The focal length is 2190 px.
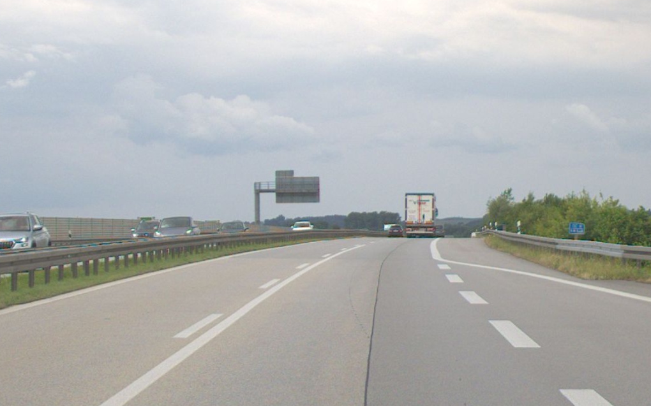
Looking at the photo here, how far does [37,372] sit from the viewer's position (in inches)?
781

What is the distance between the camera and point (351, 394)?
58.7ft

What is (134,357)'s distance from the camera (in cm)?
2209

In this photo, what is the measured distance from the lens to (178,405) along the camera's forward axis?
1685 centimetres

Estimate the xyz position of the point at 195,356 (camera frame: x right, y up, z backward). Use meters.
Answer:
(-1.32, -1.55, -22.24)

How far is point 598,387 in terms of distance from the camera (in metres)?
18.7

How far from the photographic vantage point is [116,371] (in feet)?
65.6

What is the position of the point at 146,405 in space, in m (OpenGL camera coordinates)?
(-1.38, -1.55, -16.88)

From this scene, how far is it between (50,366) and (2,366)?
0.44 meters

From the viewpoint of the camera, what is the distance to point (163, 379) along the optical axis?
19.2m

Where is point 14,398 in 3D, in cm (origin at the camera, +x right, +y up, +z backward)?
(-247, -155, -1745)

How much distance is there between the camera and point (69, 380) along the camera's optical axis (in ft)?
62.4

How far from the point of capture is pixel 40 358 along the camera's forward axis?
21829 mm
